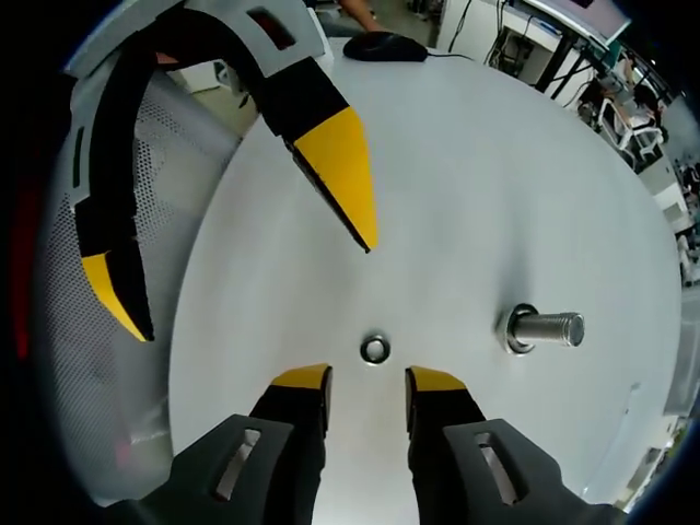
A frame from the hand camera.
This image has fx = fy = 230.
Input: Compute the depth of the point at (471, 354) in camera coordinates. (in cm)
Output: Approx. 13.6 cm.
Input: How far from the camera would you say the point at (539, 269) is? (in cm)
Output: Approx. 14.7 cm.
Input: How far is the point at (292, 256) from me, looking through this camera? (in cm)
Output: Approx. 15.4 cm.
